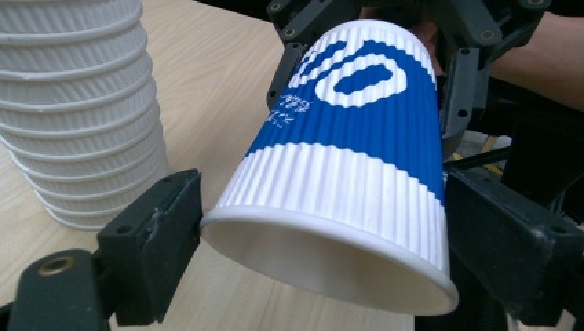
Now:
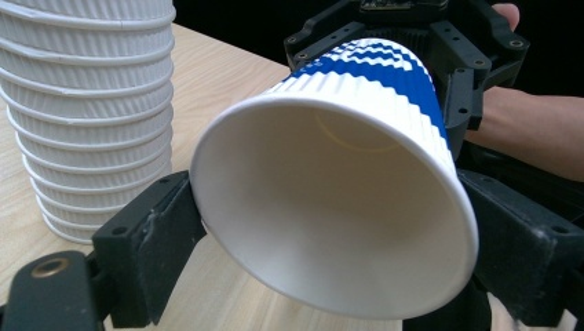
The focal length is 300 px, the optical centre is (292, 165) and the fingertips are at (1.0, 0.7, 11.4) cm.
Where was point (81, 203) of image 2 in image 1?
[75, 191]
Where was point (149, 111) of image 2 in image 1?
[127, 88]
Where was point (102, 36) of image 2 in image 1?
[52, 8]
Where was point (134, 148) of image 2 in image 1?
[118, 130]
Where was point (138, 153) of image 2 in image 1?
[123, 135]
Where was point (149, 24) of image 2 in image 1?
out of view
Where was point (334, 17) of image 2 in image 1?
out of view
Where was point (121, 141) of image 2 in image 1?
[102, 123]
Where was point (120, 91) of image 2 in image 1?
[87, 70]
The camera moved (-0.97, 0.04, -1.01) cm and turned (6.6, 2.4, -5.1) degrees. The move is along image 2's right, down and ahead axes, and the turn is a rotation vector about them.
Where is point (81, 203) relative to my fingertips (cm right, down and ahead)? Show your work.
Match in image 1: (75, 191)
Lens distortion: small
With the camera's turn undone = (75, 191) rotated by (-6.6, -2.4, 5.1) degrees = (49, 207)
Disparity in x = 49 - 81 = -32 px
Pixels from centre = 49 - 292 = -243 px
Depth = (focal length · move right - pixels from centre · move ahead) / disparity = (300 · (-0.97) - (-243) · (-1.01)) / (-32) = (-291 - 245.43) / (-32) = -536.43 / (-32) = 16.8 cm
Right of the camera = (x - centre x) · depth / focal length = (81 - 292) · 16.8 / 300 = -11.8 cm
Down from the camera = (y - centre y) · depth / focal length = (203 - 165) · 16.8 / 300 = 2.1 cm
Offset = (right, down, depth) - fingertips = (-11.8, 2.1, 16.8) - (1.0, 0.7, 11.4) = (-12.8, 1.4, 5.4) cm
Between the fingers? no
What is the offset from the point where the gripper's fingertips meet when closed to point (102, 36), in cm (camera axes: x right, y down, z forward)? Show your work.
Match in image 1: (52, 8)
Lens distortion: small
With the camera's turn undone = (52, 8) rotated by (-6.6, -2.4, 5.1) degrees = (58, 25)
Disparity in x = 58 - 102 = -44 px
Pixels from centre = 58 - 292 = -234 px
Depth = (focal length · move right - pixels from centre · move ahead) / disparity = (300 · (-0.97) - (-234) · (-1.01)) / (-44) = (-291 - 236.34) / (-44) = -527.34 / (-44) = 12.0 cm
Right of the camera = (x - centre x) · depth / focal length = (102 - 292) · 12.0 / 300 = -7.6 cm
Down from the camera = (y - centre y) · depth / focal length = (36 - 165) · 12.0 / 300 = -5.2 cm
Offset = (right, down, depth) - fingertips = (-7.6, -5.2, 12.0) - (1.0, 0.7, 11.4) = (-8.6, -5.9, 0.6) cm
Between the fingers? no
